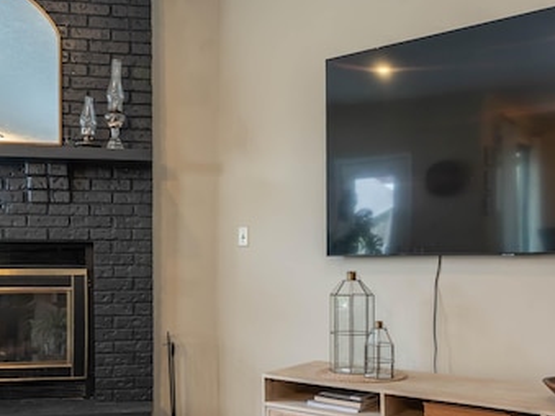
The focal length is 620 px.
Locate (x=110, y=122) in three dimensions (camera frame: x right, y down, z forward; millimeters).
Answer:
(-853, -436, 3137)

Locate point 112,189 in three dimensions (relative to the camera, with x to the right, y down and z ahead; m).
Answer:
(-0.88, -0.10, 3.24)

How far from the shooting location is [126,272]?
3.23m

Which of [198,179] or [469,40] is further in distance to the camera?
[198,179]

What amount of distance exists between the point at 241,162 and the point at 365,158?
0.83 meters

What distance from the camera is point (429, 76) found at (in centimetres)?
258

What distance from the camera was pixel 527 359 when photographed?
2.40 m

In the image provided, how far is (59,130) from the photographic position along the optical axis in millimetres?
3172

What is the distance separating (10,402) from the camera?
310cm

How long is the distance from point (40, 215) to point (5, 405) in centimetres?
97

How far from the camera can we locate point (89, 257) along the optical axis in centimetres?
326

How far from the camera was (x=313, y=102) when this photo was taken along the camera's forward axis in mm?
3090

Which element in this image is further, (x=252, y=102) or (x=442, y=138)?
(x=252, y=102)

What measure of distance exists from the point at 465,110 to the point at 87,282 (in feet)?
6.75

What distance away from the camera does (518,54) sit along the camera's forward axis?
2382 mm

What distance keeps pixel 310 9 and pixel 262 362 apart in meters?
1.82

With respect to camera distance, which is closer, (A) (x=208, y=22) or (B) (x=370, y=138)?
(B) (x=370, y=138)

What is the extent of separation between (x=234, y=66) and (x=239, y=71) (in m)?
0.05

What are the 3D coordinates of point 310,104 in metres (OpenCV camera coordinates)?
(0.16, -0.52, 3.10)

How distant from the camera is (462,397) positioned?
6.85ft

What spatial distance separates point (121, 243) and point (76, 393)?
832 mm
